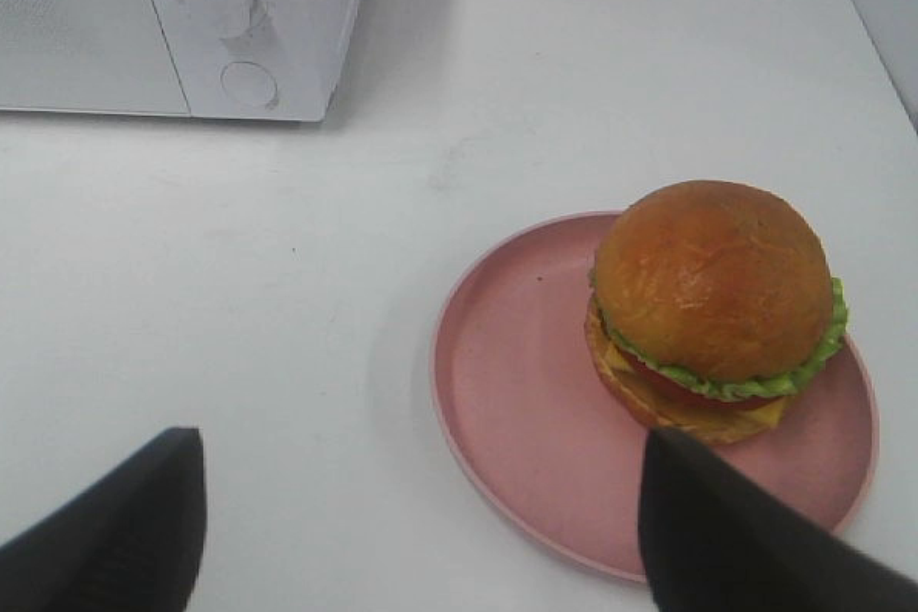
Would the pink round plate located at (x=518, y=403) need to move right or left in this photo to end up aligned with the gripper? left
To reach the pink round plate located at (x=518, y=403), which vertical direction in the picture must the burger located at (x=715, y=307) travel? down
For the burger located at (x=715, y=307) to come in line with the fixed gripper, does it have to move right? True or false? false
